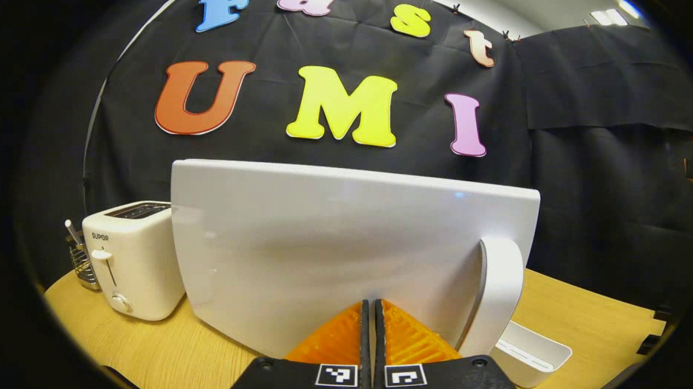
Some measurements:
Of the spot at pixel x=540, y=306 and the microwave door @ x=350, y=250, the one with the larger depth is the spot at pixel x=540, y=306.
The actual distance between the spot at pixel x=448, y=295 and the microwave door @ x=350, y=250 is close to 7.4 centimetres.
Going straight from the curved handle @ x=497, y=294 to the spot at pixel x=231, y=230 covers 17.6 centimetres.
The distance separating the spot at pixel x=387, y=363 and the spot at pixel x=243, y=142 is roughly 69.9 centimetres.
